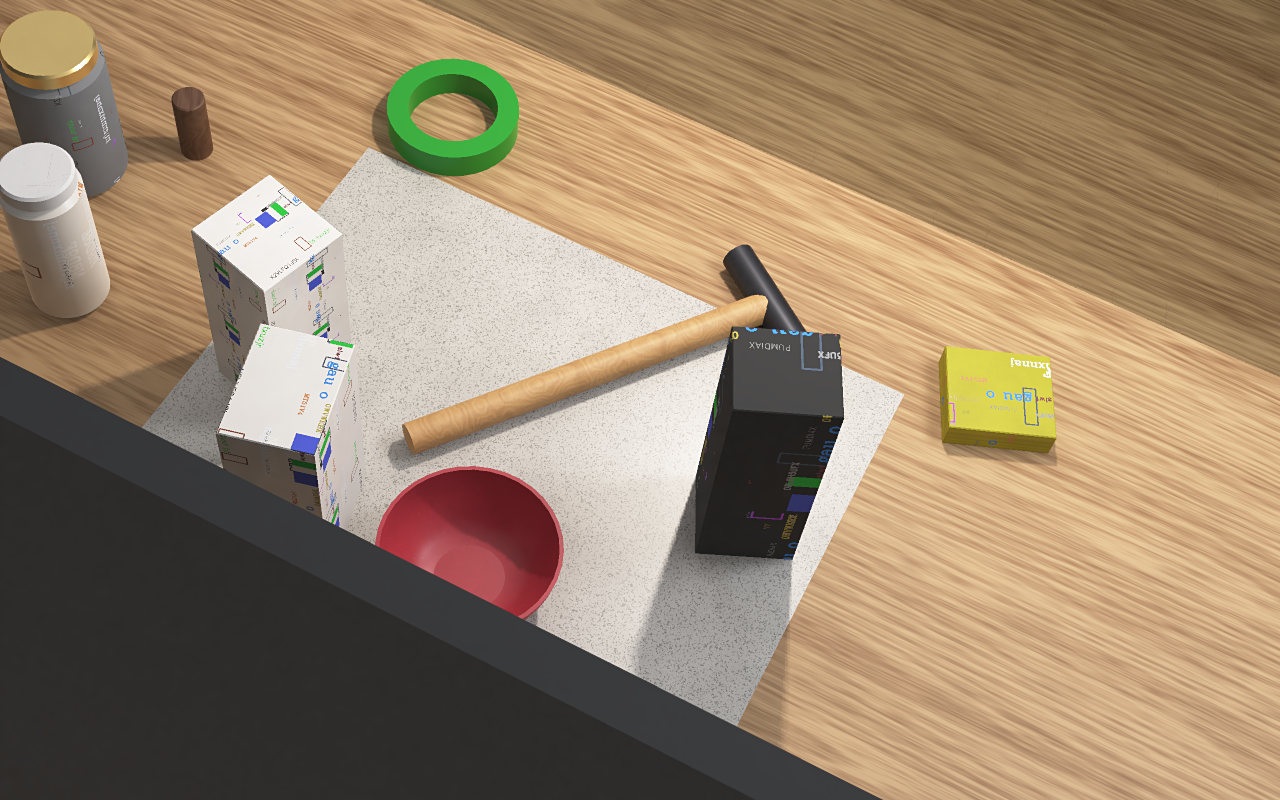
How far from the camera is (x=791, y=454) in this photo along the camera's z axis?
1.153 m

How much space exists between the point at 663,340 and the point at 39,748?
57.1 centimetres

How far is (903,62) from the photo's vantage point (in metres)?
2.453

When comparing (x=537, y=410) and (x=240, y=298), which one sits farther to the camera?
(x=537, y=410)

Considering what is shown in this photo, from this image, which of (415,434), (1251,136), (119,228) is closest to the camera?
(415,434)

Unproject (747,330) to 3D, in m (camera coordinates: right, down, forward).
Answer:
(0.072, -0.046, 1.143)

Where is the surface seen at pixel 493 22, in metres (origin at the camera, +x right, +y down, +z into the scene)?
(-0.207, -0.532, 2.419)

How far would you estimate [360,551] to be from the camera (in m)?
0.592

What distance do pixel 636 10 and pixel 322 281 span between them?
135.9cm

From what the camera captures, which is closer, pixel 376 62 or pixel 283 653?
pixel 283 653

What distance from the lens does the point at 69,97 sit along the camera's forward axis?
129.9 centimetres

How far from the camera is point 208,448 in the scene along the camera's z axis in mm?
1285

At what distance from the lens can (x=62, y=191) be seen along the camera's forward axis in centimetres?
122.2

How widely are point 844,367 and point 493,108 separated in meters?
0.384

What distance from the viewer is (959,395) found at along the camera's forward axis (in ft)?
4.419

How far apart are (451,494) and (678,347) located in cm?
22.4

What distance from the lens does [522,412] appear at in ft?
4.310
